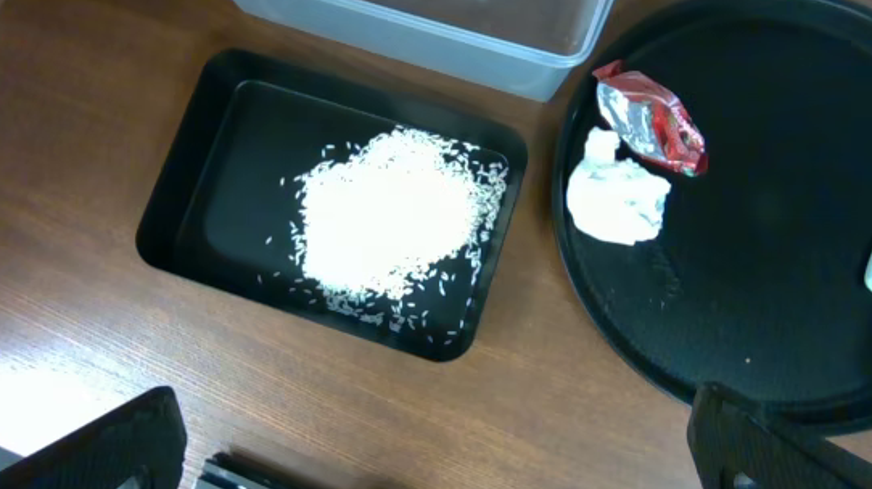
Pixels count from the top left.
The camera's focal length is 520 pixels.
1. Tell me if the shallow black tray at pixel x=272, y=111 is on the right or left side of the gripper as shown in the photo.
left
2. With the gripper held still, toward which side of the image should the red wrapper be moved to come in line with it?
left
